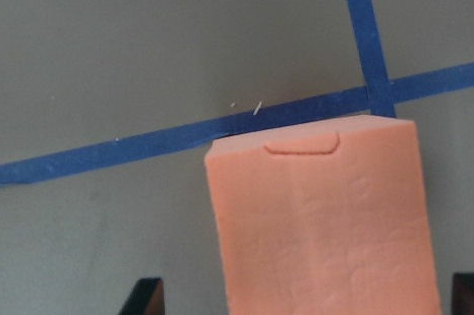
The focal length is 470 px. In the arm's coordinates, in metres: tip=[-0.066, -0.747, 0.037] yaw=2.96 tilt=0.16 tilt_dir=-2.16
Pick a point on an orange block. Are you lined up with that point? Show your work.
Orange block: pixel (318, 237)
Spot straight below the gripper: (304, 286)
Gap right in the picture ≈ 0.002 m
Gap up in the picture ≈ 0.023 m
Picture right, in the arm's axes = (cos(yaw), sin(yaw)) = (cos(2.96), sin(2.96)) = (-0.984, 0.181)
Picture up, in the arm's axes = (-sin(yaw), cos(yaw)) = (-0.181, -0.984)
Move = gap right × picture right + gap up × picture up = 0.002 × (-0.984, 0.181) + 0.023 × (-0.181, -0.984) = (-0.006, -0.022) m
Goal = tip + move = (-0.066, -0.747) + (-0.006, -0.022) = (-0.072, -0.769) m
Length of the move = √((-0.006)² + (-0.022)²) = 0.023 m
Lined up (within 0.02 m)? 0.023 ≥ 0.02, so no
